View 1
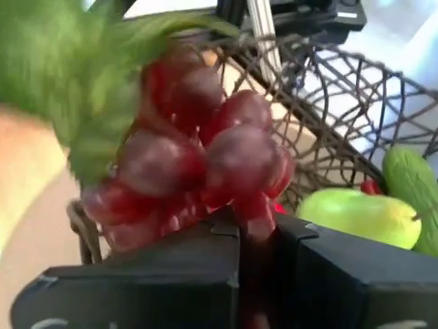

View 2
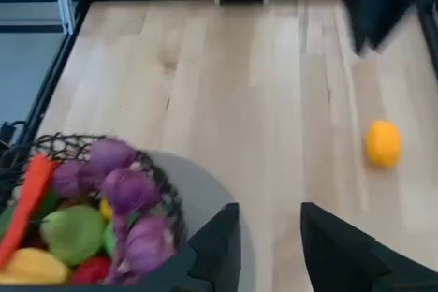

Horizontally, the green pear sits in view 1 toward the right.
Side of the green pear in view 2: left.
